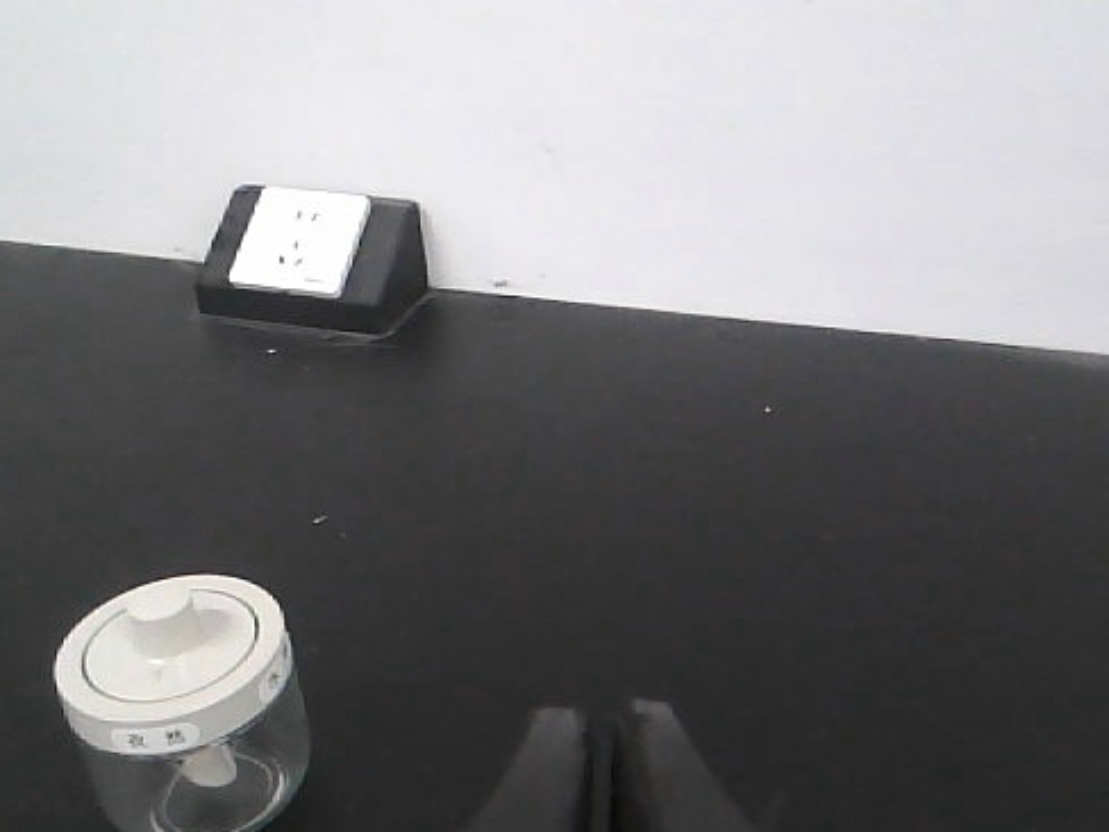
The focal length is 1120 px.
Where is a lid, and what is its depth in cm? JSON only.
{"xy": [173, 664], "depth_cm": 40.6}
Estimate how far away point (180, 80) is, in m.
0.84
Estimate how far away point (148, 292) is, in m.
0.88
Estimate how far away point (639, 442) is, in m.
0.69
